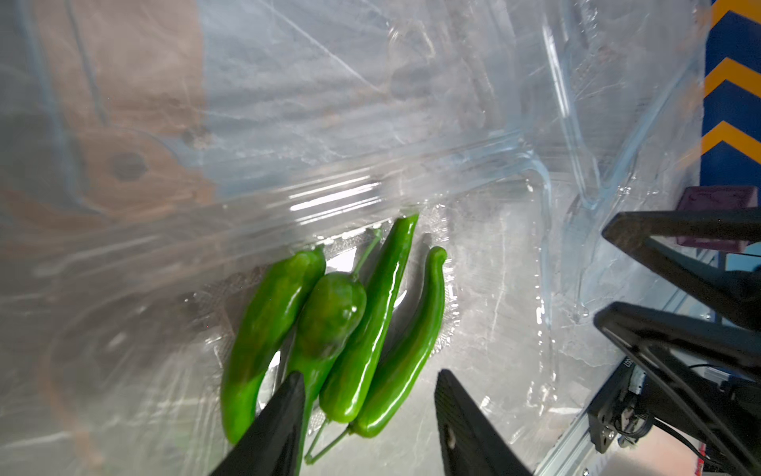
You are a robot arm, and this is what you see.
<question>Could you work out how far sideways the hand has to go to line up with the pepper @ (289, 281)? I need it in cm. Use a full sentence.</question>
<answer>The sideways correction needed to align the end effector with the pepper @ (289, 281) is 3.5 cm to the left.</answer>
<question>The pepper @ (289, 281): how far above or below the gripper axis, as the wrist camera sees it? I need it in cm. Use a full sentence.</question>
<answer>In the gripper frame, the vertical correction needed to align with the pepper @ (289, 281) is 2.1 cm up.</answer>
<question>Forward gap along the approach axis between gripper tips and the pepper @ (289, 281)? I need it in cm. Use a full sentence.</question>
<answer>Depth-wise, along the approach, the pepper @ (289, 281) lies in front of the fingers by 2.9 cm.</answer>
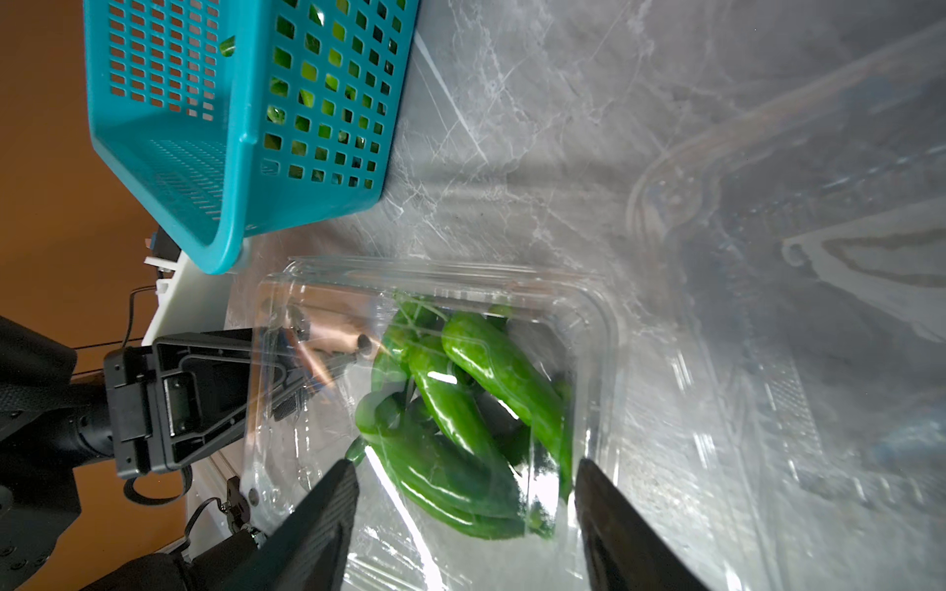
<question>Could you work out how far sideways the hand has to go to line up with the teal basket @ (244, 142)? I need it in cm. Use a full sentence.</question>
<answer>The sideways correction needed to align the end effector with the teal basket is 9.0 cm to the left.</answer>
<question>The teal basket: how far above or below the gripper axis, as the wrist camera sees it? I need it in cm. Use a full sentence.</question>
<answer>In the gripper frame, the vertical correction needed to align with the teal basket is 7.7 cm up.</answer>
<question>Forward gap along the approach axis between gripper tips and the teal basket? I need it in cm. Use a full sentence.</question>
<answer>Depth-wise, along the approach, the teal basket lies in front of the fingers by 8.2 cm.</answer>
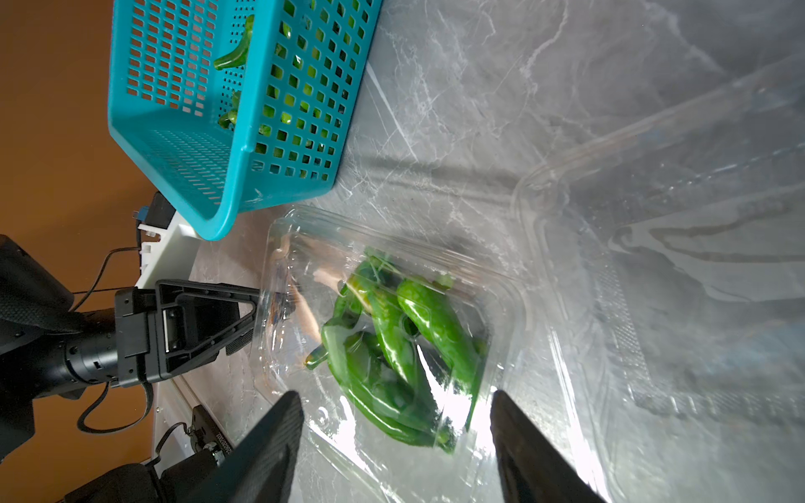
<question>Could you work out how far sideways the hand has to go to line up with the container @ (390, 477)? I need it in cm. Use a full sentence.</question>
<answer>The sideways correction needed to align the end effector with the container @ (390, 477) is 0.4 cm to the left.</answer>
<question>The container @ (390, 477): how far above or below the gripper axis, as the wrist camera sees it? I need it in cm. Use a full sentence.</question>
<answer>In the gripper frame, the vertical correction needed to align with the container @ (390, 477) is 16.5 cm down.</answer>
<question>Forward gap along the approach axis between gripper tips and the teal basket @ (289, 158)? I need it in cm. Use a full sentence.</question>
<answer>Depth-wise, along the approach, the teal basket lies in front of the fingers by 14.6 cm.</answer>
